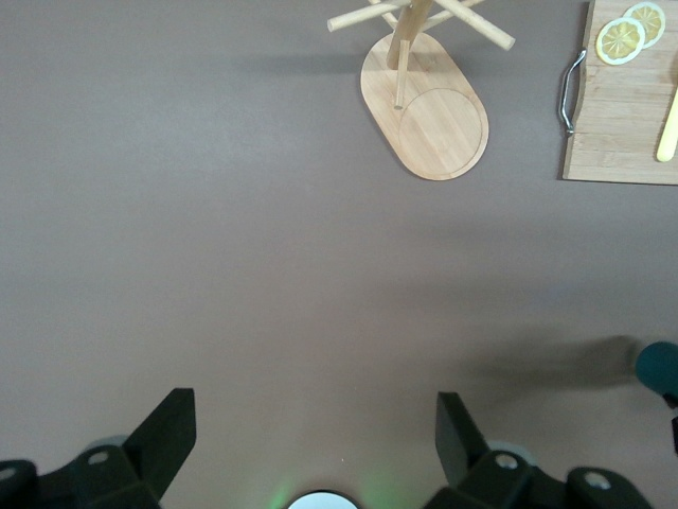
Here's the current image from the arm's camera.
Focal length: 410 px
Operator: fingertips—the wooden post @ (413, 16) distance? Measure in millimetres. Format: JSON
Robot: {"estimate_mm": 366}
